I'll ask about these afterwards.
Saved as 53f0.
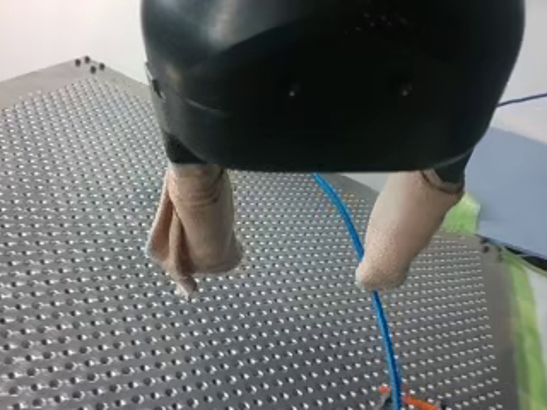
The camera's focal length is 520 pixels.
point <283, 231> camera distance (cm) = 69.7
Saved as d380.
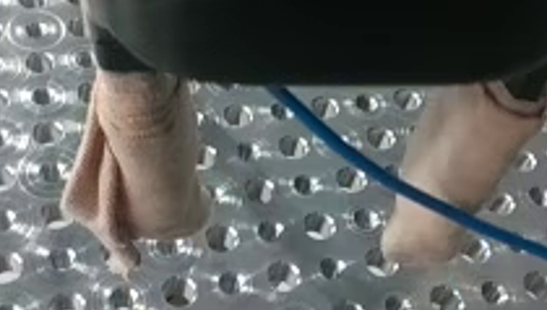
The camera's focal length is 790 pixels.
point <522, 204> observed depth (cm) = 23.9
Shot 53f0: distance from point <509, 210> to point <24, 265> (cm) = 82.9
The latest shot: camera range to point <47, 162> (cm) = 22.3
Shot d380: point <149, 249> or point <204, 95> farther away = point <204, 95>
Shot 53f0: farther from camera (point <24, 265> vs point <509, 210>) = point <509, 210>
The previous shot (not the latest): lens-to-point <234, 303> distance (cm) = 54.4
